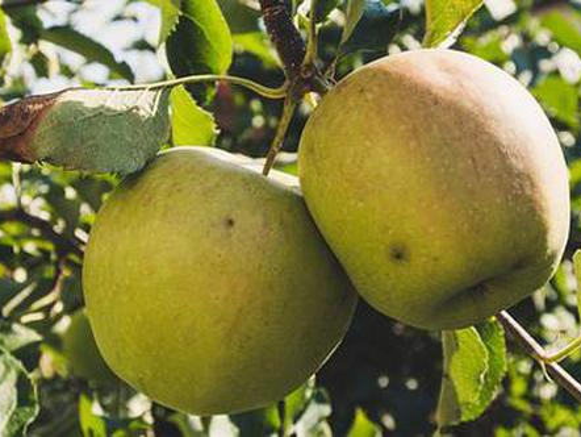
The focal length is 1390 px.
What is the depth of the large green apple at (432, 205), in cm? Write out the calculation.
Edge pixels: (432, 49), (432, 328)
Physical size ≈ 6.7 cm
Size in the image = 328 - 49 = 279 px
Depth = focal length × physical size / size in the image = 1390 × 6.7 / 279 = 33.4 cm
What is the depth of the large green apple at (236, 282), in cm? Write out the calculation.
Edge pixels: (82, 290), (355, 290)
Physical size ≈ 6.9 cm
Size in the image = 355 - 82 = 273 px
Depth = focal length × physical size / size in the image = 1390 × 6.9 / 273 = 35.1 cm
